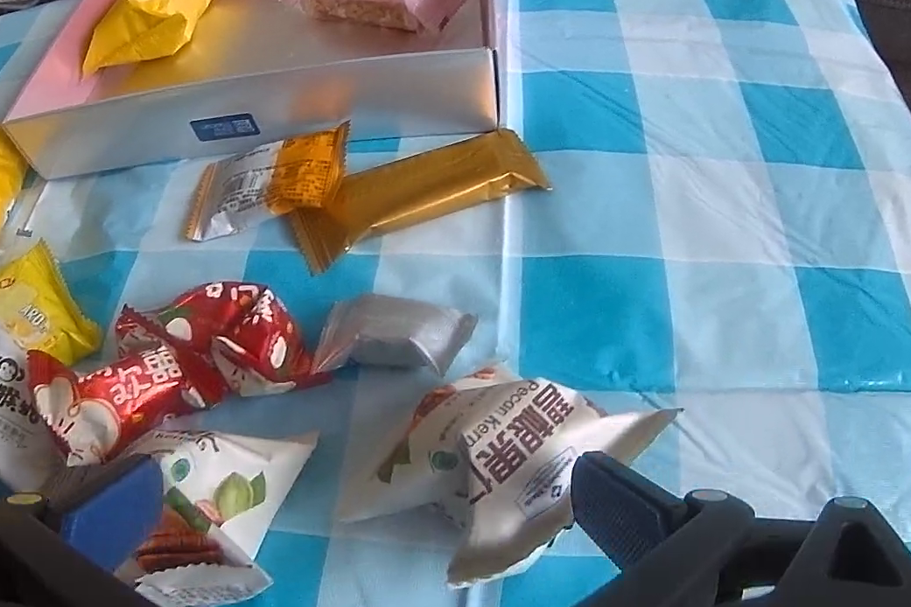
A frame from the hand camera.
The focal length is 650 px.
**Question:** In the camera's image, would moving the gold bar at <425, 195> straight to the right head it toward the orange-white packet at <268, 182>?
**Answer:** no

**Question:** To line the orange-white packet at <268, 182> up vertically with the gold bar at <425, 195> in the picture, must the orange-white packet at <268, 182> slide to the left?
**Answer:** no

